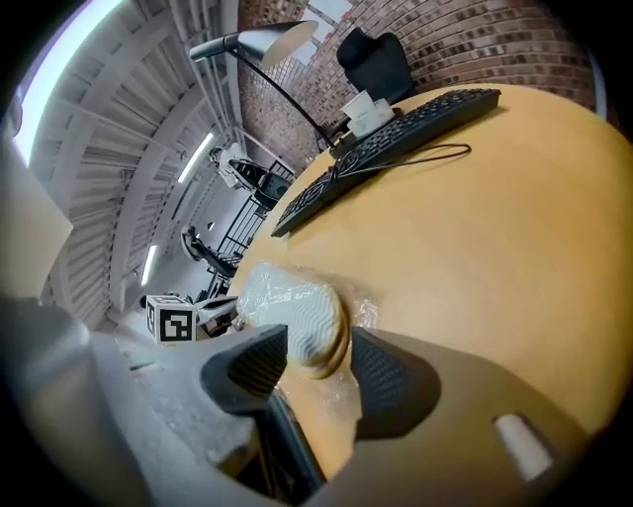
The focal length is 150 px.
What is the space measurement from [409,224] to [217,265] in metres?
1.820

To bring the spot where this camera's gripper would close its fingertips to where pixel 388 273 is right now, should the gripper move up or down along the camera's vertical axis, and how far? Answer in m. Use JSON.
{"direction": "up", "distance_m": 0.037}

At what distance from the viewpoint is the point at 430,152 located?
13.0 centimetres

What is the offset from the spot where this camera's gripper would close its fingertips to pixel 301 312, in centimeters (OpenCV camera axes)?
(-0.9, 0.2, 2.7)

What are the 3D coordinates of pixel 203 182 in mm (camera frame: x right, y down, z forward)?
(-3411, -2105, 3548)

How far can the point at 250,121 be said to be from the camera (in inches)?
109.48

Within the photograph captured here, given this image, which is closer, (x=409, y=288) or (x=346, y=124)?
(x=409, y=288)

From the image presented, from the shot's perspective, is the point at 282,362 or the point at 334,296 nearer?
the point at 282,362

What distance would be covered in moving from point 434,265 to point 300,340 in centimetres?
12.7

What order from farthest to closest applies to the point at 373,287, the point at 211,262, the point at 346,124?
the point at 211,262 > the point at 346,124 > the point at 373,287

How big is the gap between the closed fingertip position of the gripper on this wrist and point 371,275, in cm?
6.5

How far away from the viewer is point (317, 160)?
21.25 inches

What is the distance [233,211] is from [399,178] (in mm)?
5013

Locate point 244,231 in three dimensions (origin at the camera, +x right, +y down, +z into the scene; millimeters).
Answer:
(-2273, -693, 4332)

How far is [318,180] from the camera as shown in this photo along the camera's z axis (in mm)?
285

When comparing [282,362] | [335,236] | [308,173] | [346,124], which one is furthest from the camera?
[346,124]

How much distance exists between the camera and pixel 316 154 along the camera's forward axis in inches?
110.13

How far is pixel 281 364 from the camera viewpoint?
3.48 inches

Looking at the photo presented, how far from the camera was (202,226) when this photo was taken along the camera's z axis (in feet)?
12.976

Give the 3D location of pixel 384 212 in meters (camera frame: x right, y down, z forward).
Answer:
(0.070, -0.044, 0.148)

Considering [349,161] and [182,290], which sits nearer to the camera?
[349,161]

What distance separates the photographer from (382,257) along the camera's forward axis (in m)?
0.124

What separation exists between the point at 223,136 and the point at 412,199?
536.3 cm

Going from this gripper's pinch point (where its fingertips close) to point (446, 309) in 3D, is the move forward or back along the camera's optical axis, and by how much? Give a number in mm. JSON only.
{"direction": "back", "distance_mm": 37}

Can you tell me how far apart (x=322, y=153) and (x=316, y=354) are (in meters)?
0.655

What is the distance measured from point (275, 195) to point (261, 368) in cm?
201.9

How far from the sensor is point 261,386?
6.5 centimetres
